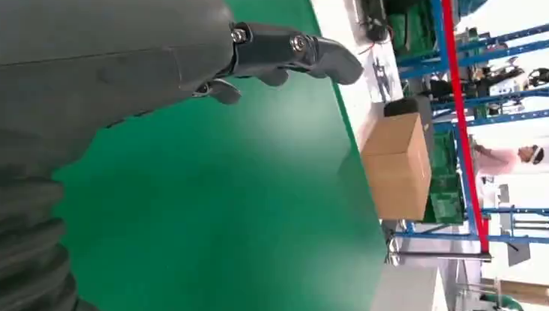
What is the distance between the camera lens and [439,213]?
257.5cm

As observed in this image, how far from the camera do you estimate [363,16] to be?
0.880 m

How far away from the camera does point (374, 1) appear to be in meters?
0.854

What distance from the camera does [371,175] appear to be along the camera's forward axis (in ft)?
2.627

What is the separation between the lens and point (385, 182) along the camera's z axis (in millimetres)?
790

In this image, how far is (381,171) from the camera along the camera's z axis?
78.1 cm
